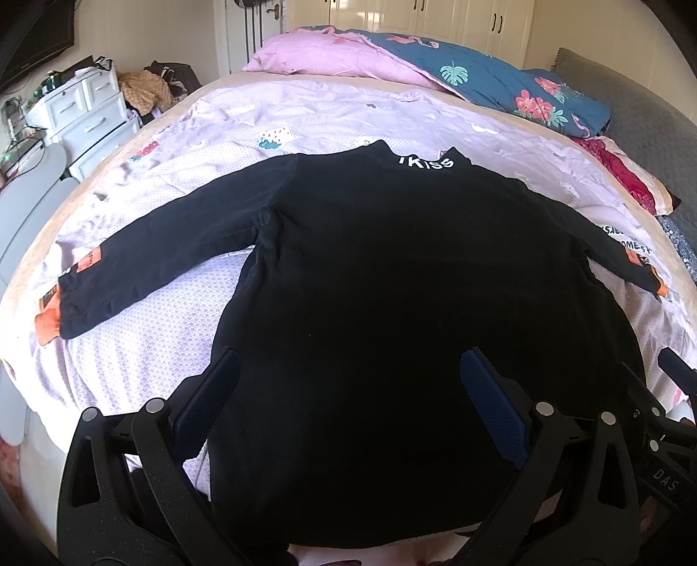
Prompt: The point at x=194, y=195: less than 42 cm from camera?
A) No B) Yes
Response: B)

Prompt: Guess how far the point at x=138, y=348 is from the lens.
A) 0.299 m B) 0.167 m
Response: B)

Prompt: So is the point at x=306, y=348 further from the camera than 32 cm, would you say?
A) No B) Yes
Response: A)

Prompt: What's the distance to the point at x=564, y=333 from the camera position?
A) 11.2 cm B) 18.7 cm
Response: B)

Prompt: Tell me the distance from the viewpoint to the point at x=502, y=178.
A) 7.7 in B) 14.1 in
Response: B)

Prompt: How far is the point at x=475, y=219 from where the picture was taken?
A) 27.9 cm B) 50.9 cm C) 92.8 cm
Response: A)

